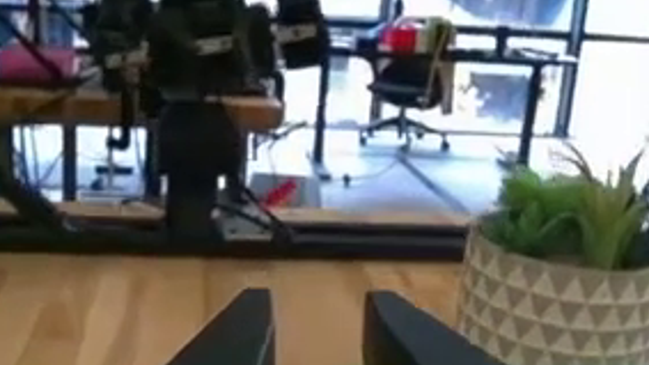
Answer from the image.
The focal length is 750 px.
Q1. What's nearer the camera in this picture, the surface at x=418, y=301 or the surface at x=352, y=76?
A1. surface at x=418, y=301

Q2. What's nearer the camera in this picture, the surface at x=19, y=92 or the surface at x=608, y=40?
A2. surface at x=19, y=92

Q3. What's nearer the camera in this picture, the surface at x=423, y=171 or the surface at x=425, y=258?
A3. surface at x=425, y=258

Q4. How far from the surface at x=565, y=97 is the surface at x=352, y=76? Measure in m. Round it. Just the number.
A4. 1.4

